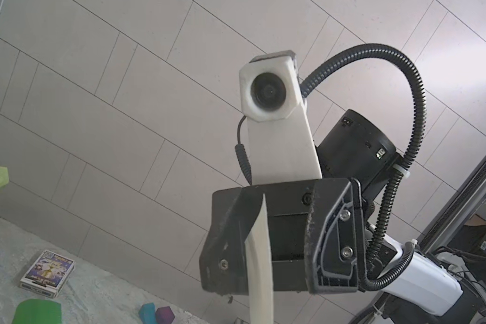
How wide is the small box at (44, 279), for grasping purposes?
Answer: Approximately 6.5 cm
